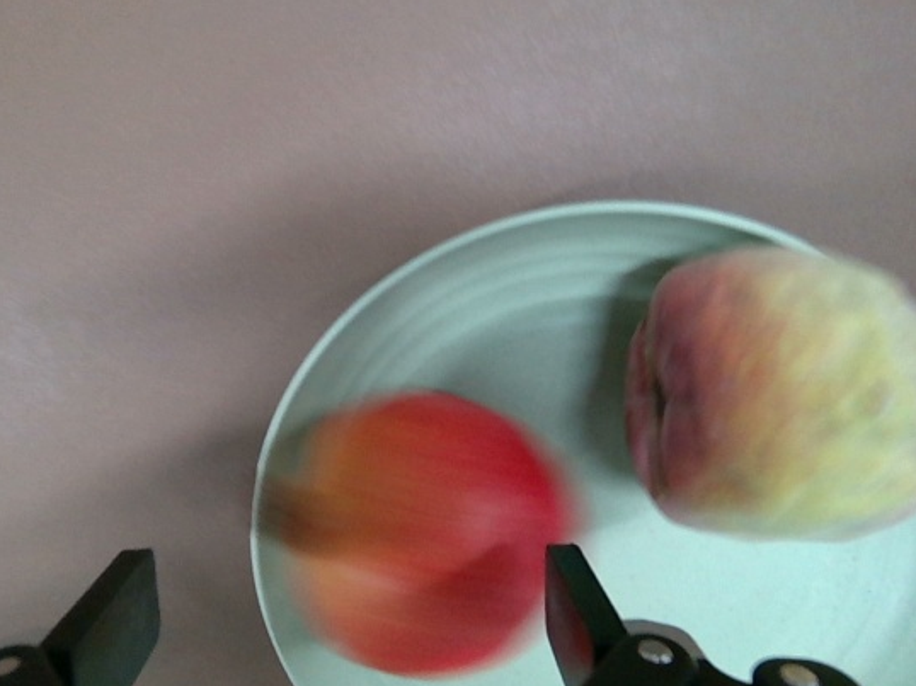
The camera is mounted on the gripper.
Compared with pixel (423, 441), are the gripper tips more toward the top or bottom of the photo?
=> bottom
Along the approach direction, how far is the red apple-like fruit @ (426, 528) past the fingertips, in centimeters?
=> 1.2 centimeters
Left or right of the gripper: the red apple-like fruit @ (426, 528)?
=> right
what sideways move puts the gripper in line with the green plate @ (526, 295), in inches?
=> right 2.1 inches
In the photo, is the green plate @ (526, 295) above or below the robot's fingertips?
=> above
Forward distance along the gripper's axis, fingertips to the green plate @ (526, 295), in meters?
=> 0.053 meters
